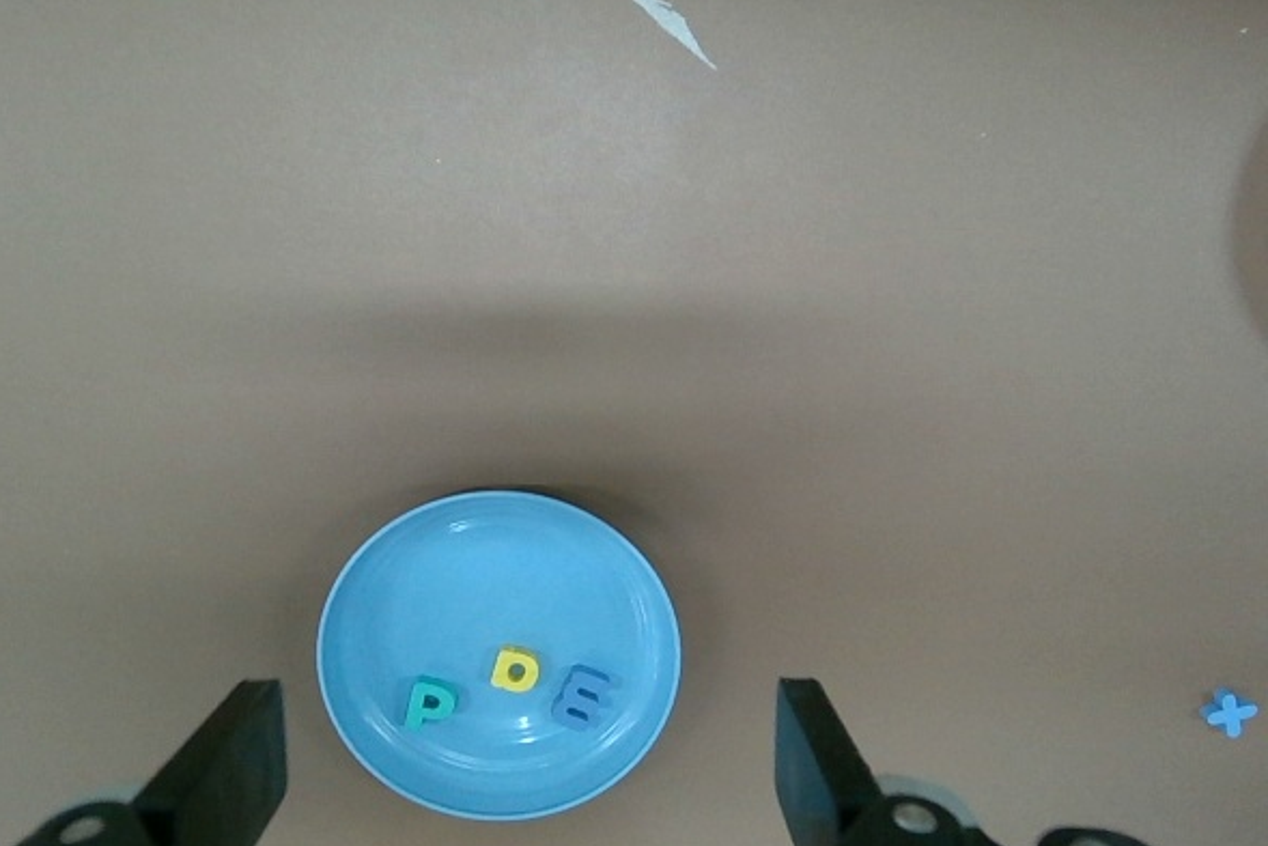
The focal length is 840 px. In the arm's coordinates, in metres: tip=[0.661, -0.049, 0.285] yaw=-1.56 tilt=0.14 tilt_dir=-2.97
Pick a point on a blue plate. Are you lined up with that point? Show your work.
Blue plate: pixel (500, 640)
Where the gripper would land: (553, 375)
Error right in the image ≈ -0.034 m
Error up in the image ≈ -0.151 m
Image right, in the arm's axes = (cos(yaw), sin(yaw)) = (cos(-1.56), sin(-1.56)) = (0.011, -1.000)
Image up, in the arm's axes = (-sin(yaw), cos(yaw)) = (1.000, 0.011)
Move = error right · image right + error up · image up = -0.034 · (0.011, -1.000) + (-0.151) · (1.000, 0.011) = (-0.151, 0.032) m
Target = tip + move = (0.661, -0.049) + (-0.151, 0.032) = (0.510, -0.017) m
Distance to move = √((-0.151)² + 0.032²) = 0.154 m
Lined up (within 0.02 m)? 0.154 ≥ 0.02, so no
